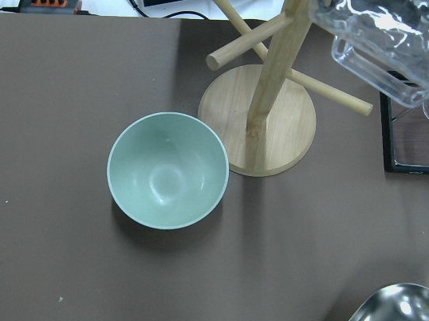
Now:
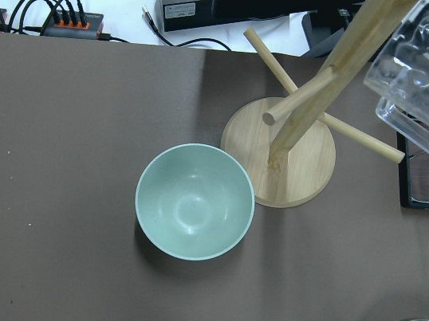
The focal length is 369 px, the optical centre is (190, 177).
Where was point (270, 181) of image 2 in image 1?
[248, 149]
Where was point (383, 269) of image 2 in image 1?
[366, 235]
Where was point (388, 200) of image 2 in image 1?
[372, 165]
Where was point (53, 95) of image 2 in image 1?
[27, 71]
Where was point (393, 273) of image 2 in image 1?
[377, 239]
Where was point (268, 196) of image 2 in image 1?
[246, 165]
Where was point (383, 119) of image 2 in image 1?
[340, 62]
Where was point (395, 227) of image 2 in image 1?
[379, 192]
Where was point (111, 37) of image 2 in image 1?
[89, 14]
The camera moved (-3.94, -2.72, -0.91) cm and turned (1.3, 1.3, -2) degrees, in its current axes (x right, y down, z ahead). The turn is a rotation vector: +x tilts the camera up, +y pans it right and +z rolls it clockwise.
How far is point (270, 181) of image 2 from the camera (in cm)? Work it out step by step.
In image 1: (248, 149)
Lens distortion: small
With the camera's turn undone = (248, 149) rotated by (-1.3, -1.3, 2) degrees = (240, 159)
Shift in x = 240 - 270 = -30 px
Pixels from centre = 240 - 190 = 50 px
Depth = (focal length * move right - pixels from centre * move ahead) / shift = (369 * (-3.94) - 50 * (-0.91)) / (-30) = (-1453.86 - (-45.5)) / (-30) = -1408.36 / (-30) = 46.9 cm
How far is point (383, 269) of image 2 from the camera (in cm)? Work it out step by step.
In image 1: (366, 235)
Lens distortion: small
With the camera's turn undone = (366, 235) rotated by (-1.3, -1.3, 2) degrees = (354, 249)
Shift in x = 354 - 383 = -29 px
Pixels from centre = 354 - 190 = 164 px
Depth = (focal length * move right - pixels from centre * move ahead) / shift = (369 * (-3.94) - 164 * (-0.91)) / (-29) = (-1453.86 - (-149.24)) / (-29) = -1304.62 / (-29) = 45.0 cm
